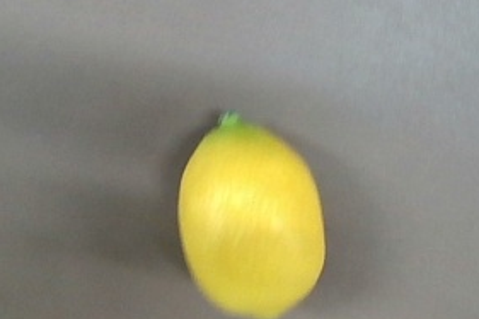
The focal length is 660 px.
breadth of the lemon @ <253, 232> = 6 cm
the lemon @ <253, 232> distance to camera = 27 cm
